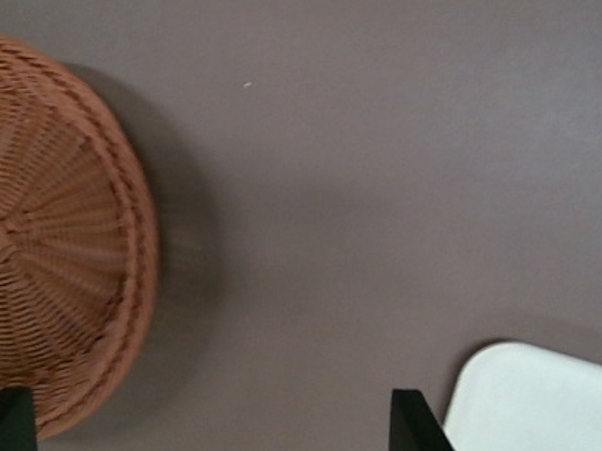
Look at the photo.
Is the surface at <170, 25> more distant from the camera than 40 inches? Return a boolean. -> false
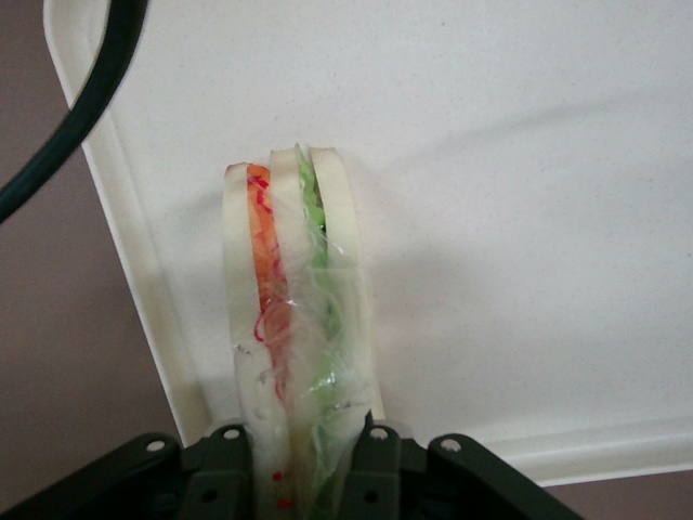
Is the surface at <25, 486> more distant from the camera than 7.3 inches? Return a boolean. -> true
